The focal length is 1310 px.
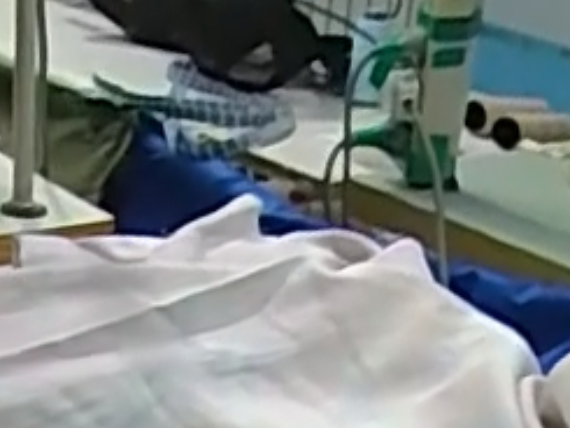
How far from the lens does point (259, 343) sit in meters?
0.752

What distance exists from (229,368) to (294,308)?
0.067m

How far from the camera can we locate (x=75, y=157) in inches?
62.55

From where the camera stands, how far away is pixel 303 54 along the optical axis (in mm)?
1646

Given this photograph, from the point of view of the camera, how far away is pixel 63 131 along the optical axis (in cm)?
161.1

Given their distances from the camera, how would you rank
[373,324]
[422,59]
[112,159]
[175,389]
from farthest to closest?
[112,159]
[422,59]
[373,324]
[175,389]

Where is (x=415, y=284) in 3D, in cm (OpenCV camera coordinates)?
(8.0, 4.3, 80.9)

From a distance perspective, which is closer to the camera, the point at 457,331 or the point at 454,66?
the point at 457,331

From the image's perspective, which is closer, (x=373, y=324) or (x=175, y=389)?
(x=175, y=389)

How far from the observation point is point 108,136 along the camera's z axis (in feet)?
5.025

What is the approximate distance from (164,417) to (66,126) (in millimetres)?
977

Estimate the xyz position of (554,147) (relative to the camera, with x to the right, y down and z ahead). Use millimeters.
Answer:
(299, -74, 1461)

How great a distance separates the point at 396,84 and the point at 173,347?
1.690ft

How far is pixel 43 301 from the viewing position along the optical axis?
2.565 ft

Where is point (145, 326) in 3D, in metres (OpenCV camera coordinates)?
(-0.080, 0.065, 0.751)

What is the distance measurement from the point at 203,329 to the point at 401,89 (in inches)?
19.36

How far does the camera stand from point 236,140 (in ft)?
4.587

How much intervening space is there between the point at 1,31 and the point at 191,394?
4.295 feet

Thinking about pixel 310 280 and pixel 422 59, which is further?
pixel 422 59

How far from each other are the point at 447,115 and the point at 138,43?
0.852 m

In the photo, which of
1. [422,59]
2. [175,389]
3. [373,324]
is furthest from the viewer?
[422,59]

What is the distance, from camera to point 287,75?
1.700 m

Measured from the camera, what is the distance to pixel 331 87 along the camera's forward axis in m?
1.711
